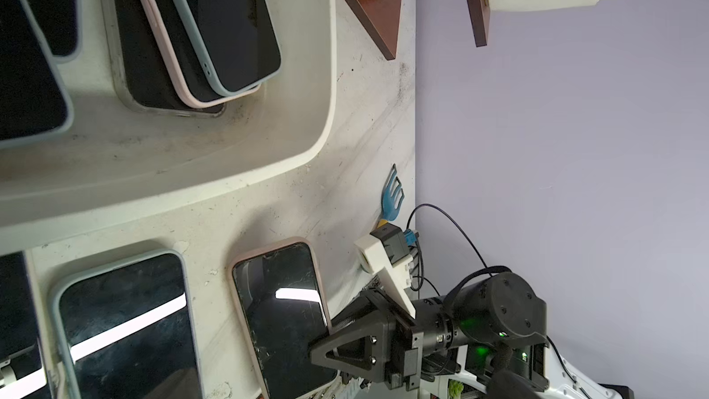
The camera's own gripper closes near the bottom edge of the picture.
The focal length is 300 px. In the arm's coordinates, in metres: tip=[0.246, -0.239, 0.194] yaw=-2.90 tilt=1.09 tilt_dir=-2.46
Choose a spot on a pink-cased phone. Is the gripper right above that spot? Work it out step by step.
Pink-cased phone: pixel (282, 319)
Going straight down, the gripper lands at: (102, 298)
Gap right in the picture ≈ 0.127 m
Gap up in the picture ≈ -0.052 m
Picture right, in the arm's axes = (cos(yaw), sin(yaw)) = (cos(-2.90), sin(-2.90)) = (-0.971, -0.239)
Picture up, in the arm's axes = (-sin(yaw), cos(yaw)) = (0.239, -0.971)
Move = gap right × picture right + gap up × picture up = 0.127 × (-0.971, -0.239) + (-0.052) × (0.239, -0.971) = (-0.136, 0.020) m
Goal = tip + move = (0.246, -0.239) + (-0.136, 0.020) = (0.110, -0.219) m
Distance to move = √((-0.136)² + 0.020²) = 0.137 m
Lined up (within 0.02 m)? 0.137 ≥ 0.02, so no
